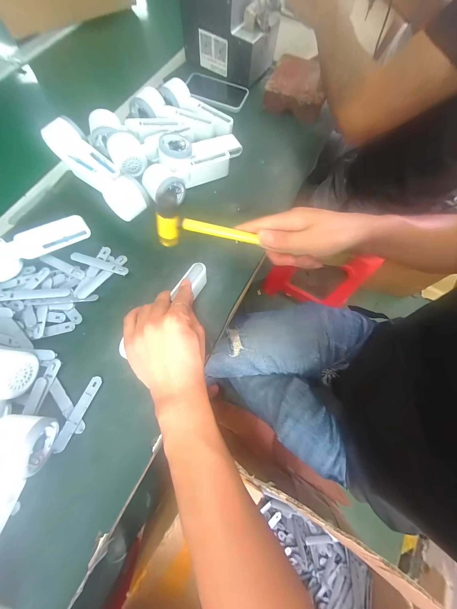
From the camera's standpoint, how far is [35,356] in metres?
0.30

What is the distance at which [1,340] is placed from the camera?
315mm

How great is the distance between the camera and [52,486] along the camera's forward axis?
26.8cm

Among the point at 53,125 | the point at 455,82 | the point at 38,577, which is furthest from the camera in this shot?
the point at 53,125

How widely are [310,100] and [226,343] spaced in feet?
1.79

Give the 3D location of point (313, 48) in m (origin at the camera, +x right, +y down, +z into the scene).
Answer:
(0.233, -0.700, 0.598)

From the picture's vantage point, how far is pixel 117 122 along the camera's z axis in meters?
0.41

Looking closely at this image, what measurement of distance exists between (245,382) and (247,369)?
5.9cm

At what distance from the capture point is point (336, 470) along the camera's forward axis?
393 mm

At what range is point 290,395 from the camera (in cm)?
41.8

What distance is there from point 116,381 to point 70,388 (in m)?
0.06

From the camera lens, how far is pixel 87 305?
33.5cm

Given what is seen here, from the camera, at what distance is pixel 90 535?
0.844 ft

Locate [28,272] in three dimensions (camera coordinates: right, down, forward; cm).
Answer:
(-31.8, -5.2, 34.8)

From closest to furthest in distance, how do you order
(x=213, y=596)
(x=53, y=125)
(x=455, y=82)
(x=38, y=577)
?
(x=213, y=596) → (x=38, y=577) → (x=455, y=82) → (x=53, y=125)

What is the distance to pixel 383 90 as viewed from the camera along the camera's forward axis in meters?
0.34

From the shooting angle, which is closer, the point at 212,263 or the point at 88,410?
the point at 88,410

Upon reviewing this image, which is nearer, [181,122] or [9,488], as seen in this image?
[9,488]

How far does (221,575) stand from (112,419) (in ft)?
0.69

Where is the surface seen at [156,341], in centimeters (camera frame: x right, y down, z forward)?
(-7.8, 4.1, 23.8)

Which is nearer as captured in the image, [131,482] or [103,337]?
[131,482]

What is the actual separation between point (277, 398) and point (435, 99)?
0.54m

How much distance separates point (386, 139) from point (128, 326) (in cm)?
54.8
